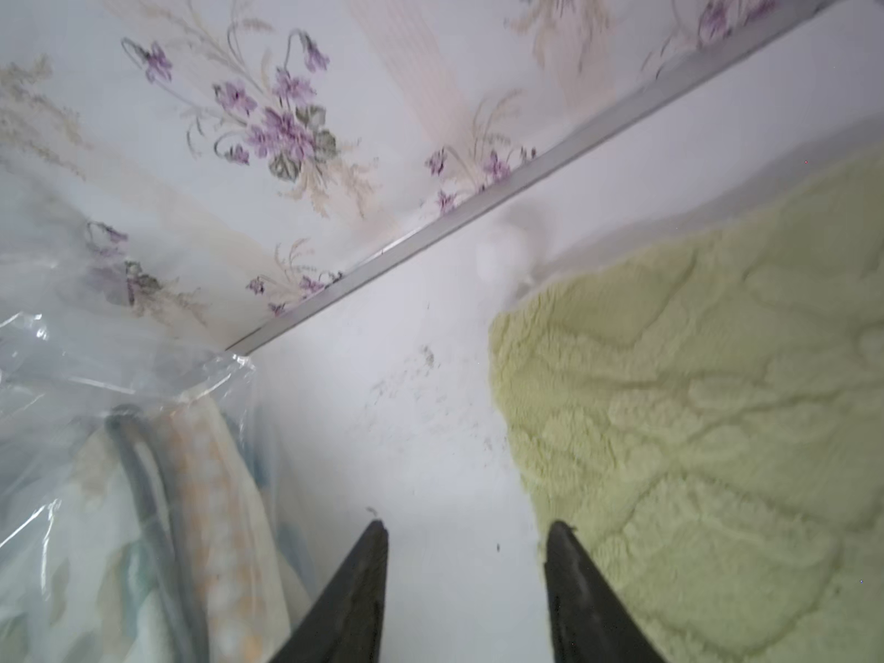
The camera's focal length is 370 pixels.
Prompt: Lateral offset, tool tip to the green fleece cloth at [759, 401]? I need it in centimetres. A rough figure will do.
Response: 13 centimetres to the right.

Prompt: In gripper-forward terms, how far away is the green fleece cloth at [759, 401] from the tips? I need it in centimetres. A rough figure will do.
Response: 7 centimetres.

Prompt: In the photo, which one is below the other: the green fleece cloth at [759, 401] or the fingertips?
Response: The fingertips.

